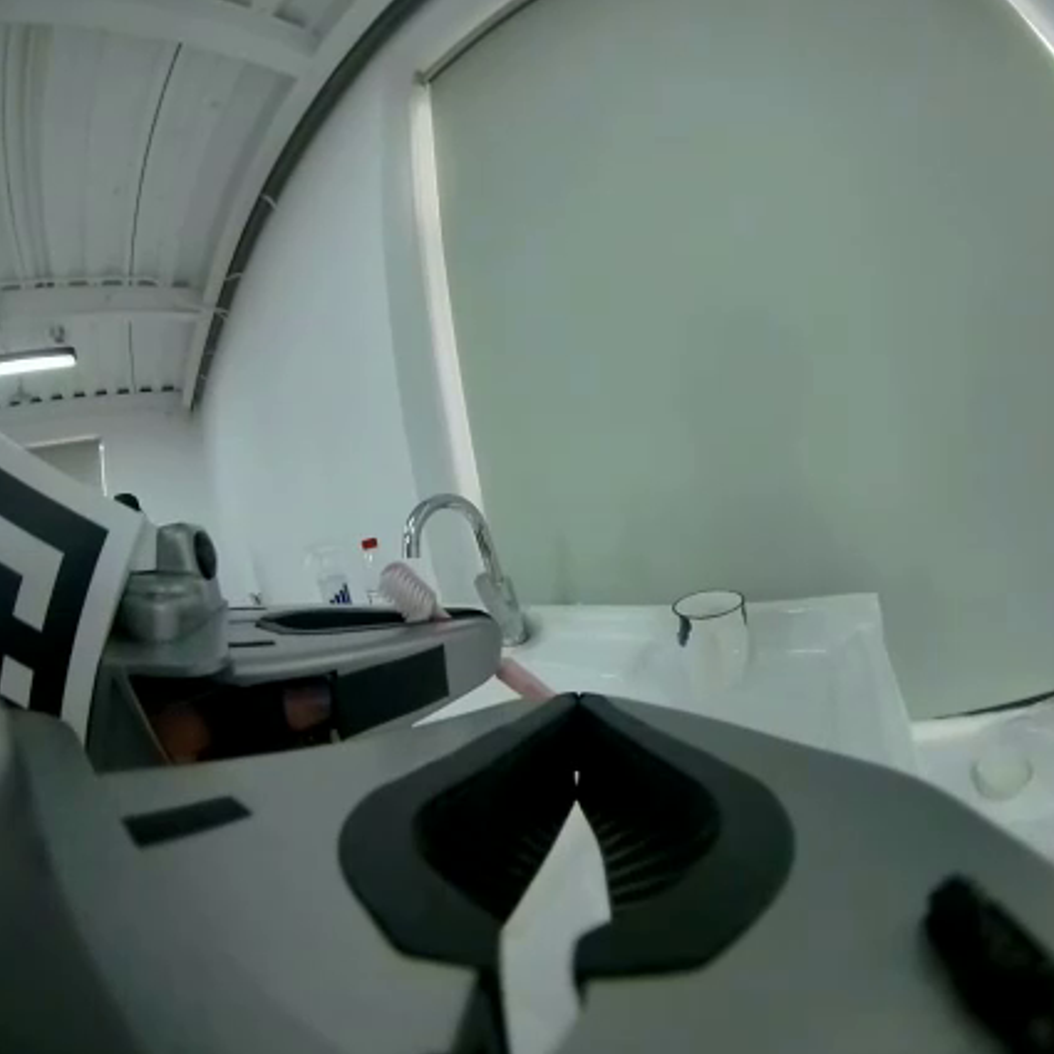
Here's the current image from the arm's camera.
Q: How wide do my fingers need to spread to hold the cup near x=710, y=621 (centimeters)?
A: 7.0 cm, roughly.
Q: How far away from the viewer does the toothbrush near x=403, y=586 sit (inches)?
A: It's 5.3 in away.
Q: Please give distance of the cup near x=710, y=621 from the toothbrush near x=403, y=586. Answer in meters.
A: I get 0.298 m.
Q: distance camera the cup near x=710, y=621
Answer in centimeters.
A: That's 34.4 cm.
